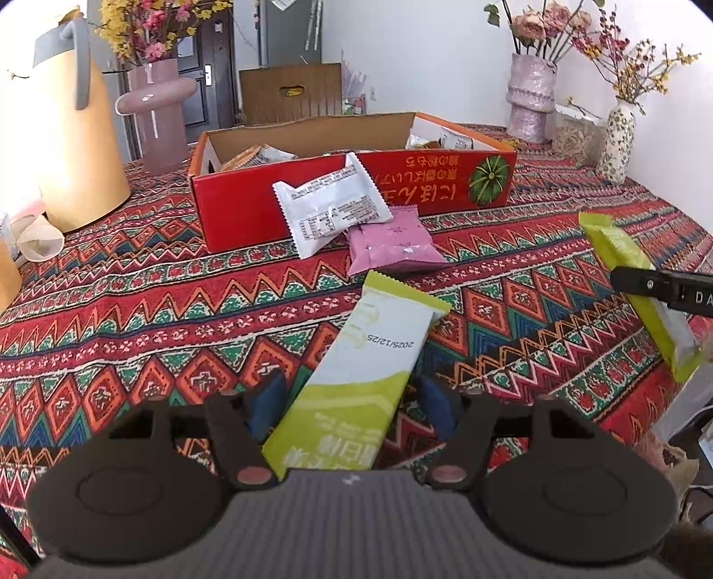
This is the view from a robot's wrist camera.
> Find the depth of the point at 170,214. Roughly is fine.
Approximately 0.33 m.
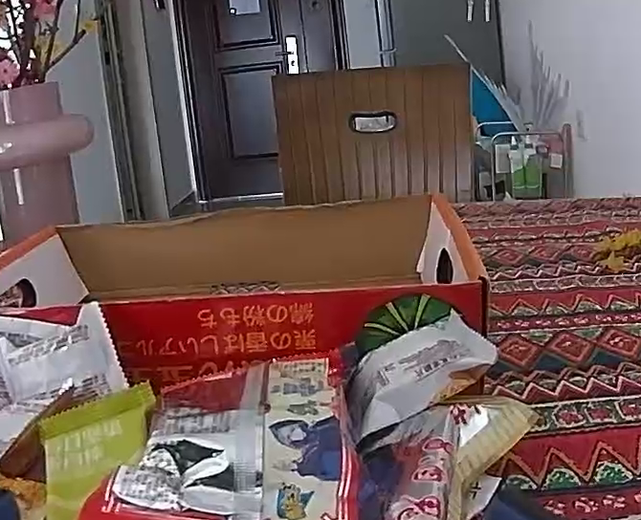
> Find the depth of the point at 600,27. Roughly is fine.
Approximately 1.71 m.
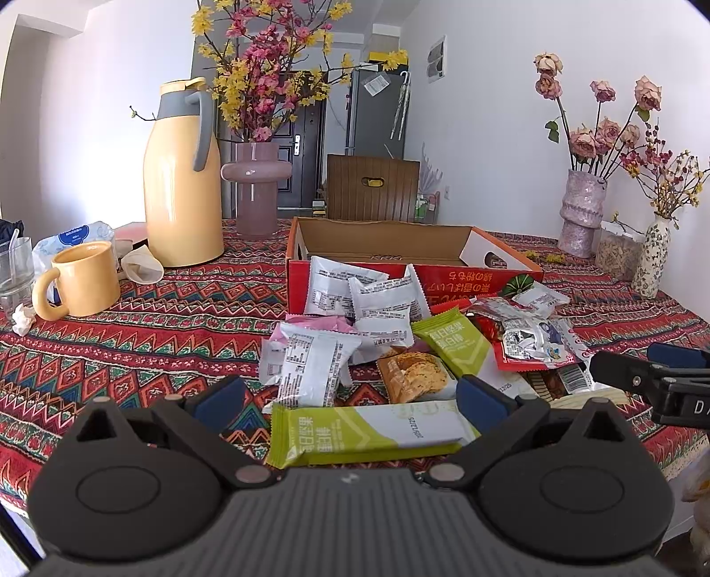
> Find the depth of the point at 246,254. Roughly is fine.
Approximately 0.56 m.
